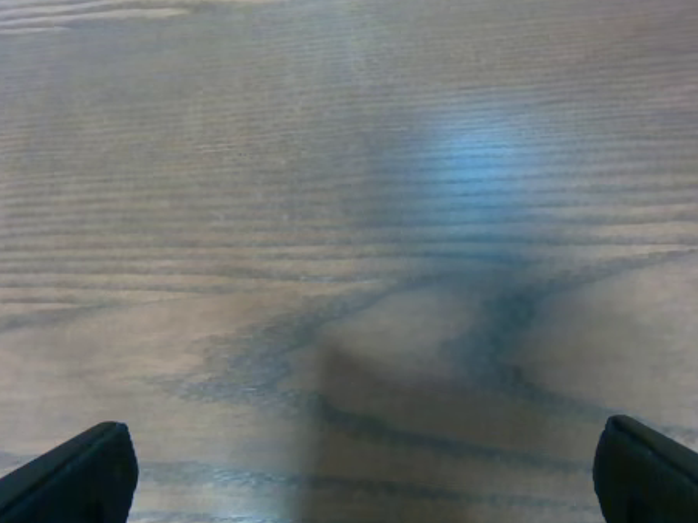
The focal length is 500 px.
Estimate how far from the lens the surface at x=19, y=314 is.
22.8 cm.
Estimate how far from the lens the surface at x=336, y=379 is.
19.9 cm.
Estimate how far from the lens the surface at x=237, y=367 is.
20.6 cm.
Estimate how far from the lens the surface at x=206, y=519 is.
18.4 cm.
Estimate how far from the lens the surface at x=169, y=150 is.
25.5 cm.
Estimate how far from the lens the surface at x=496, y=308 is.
20.3 cm.
